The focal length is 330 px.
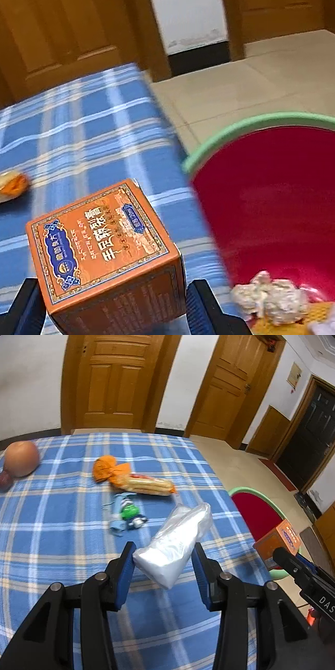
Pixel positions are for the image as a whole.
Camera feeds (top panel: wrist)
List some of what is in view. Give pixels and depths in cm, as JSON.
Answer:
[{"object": "orange printed carton", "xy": [108, 264], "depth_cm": 9.9}]

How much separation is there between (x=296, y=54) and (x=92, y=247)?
189.3 centimetres

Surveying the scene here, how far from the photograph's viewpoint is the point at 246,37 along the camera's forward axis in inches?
74.31

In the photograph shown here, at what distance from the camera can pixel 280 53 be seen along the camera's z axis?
1735 millimetres

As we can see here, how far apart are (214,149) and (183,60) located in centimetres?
146.1

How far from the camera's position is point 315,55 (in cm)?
166.9

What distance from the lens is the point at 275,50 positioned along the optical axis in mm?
1772

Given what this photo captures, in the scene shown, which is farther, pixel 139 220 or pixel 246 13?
pixel 246 13

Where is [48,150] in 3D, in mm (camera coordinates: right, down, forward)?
(-118, -18, 316)

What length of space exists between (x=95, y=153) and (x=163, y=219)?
0.108 metres

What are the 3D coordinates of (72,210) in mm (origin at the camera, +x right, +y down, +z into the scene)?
(-35, 16, 117)

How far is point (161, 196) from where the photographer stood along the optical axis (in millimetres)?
236

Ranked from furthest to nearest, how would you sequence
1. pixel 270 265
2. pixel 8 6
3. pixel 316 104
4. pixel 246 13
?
pixel 246 13
pixel 8 6
pixel 316 104
pixel 270 265

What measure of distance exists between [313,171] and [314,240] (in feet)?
0.336

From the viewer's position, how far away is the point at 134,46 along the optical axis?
69.15 inches

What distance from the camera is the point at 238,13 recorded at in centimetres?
159.3

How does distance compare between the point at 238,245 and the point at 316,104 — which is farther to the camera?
the point at 316,104

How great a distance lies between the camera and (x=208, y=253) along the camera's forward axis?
0.193 metres
